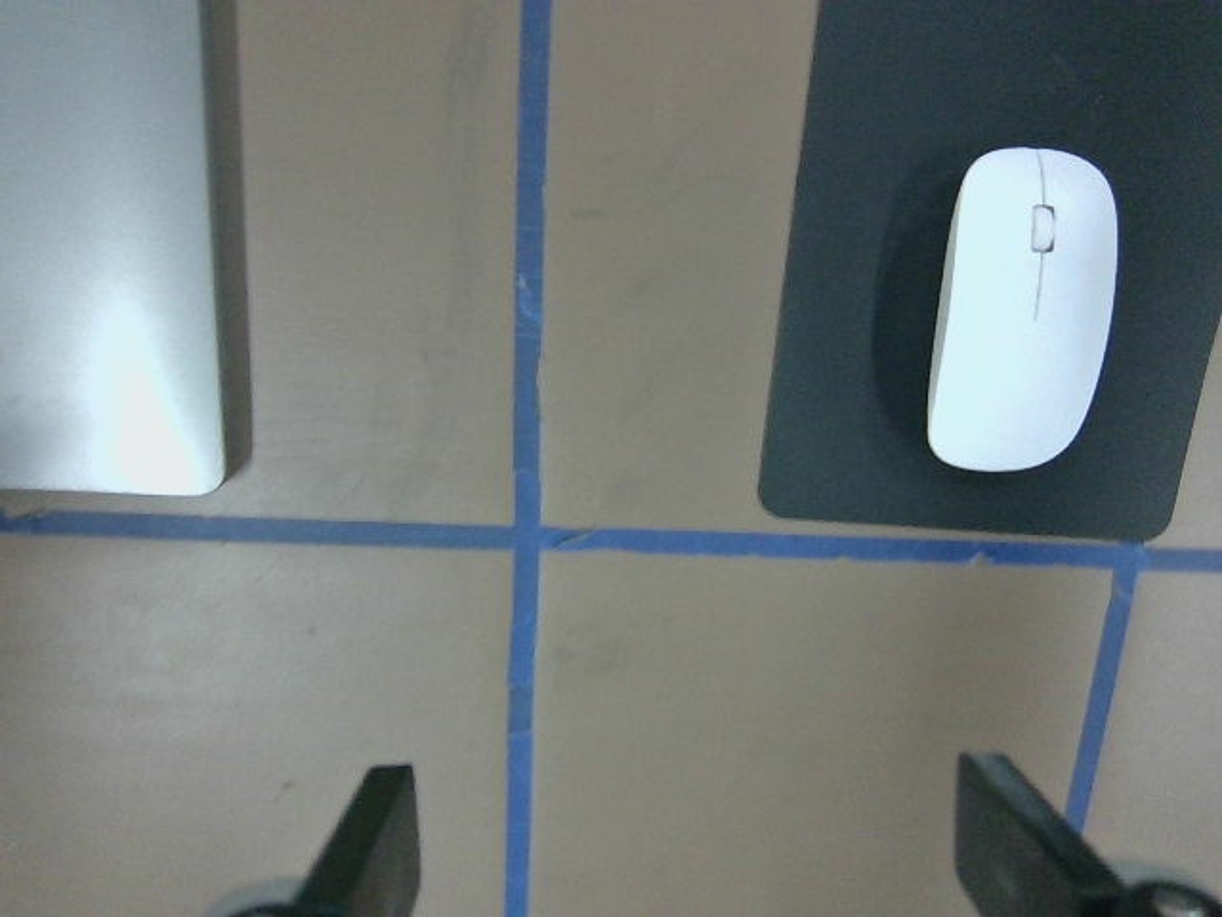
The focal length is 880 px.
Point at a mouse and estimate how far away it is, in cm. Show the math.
Position in the image: (1028, 268)
Opposite edges: (1004, 471), (1046, 149)
Span in the image = sqrt((1046 - 1004)^2 + (471 - 149)^2) = 325 px
Real span: about 11.1 cm
Depth = focal length * real span / span in the image = 880 * 11.1 / 325 = 30.1 cm
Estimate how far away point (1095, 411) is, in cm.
33.3
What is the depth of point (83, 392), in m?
0.305
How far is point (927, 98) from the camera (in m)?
0.302
